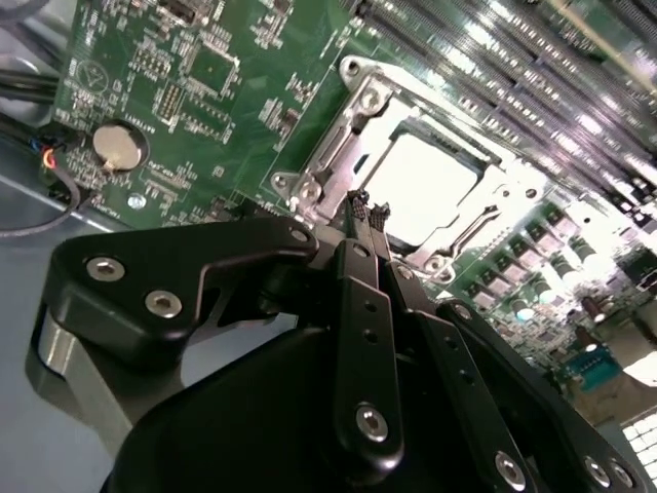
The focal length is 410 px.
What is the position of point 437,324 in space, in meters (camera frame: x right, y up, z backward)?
(0.028, -0.020, -0.101)

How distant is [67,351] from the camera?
0.242 feet

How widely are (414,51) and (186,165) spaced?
105mm

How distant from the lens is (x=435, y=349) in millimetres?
90

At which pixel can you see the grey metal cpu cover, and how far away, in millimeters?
(330, 154), 165 millimeters

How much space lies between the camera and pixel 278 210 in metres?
0.189

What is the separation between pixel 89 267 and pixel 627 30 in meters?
0.181

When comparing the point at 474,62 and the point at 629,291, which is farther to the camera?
the point at 629,291

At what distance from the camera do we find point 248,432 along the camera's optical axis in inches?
2.48

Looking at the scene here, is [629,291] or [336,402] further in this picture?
[629,291]

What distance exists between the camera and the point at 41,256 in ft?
0.540

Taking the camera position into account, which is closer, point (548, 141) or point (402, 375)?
point (402, 375)

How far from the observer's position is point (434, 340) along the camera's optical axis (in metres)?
0.093

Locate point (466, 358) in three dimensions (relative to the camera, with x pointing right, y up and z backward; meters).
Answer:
(0.032, -0.026, -0.092)

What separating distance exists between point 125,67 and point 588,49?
17.2 centimetres

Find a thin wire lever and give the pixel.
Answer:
[470, 234]

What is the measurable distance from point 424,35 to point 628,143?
9.3 cm

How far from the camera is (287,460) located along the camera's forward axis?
0.061m

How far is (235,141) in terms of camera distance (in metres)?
0.171
